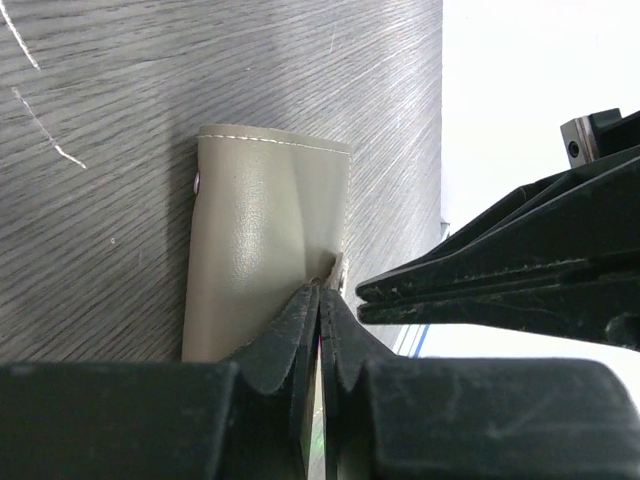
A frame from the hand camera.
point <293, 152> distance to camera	13 centimetres
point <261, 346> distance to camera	9 centimetres
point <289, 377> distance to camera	7 centimetres
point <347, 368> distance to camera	8 centimetres
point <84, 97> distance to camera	9 centimetres
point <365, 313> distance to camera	14 centimetres
